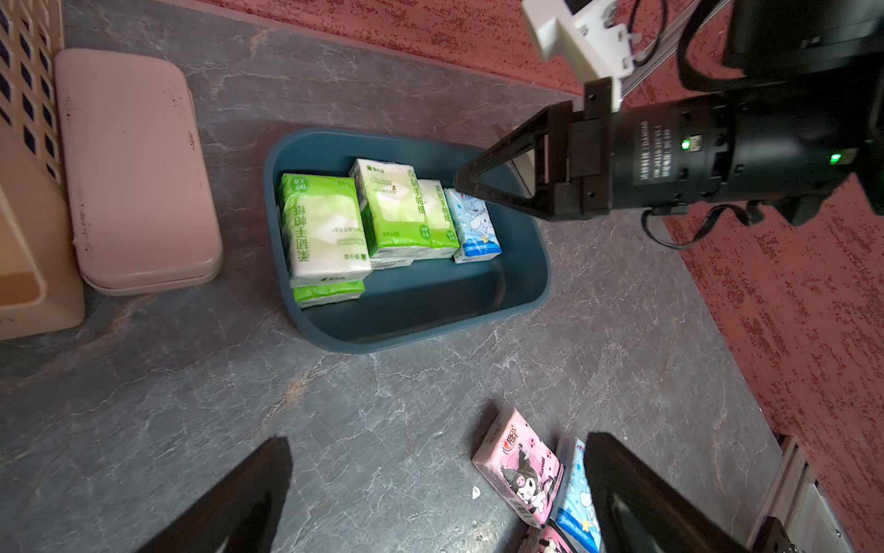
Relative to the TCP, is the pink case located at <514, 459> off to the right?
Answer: Yes
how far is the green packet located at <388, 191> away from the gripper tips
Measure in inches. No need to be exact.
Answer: About 8 inches
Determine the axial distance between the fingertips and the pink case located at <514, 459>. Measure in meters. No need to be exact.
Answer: About 0.10 meters
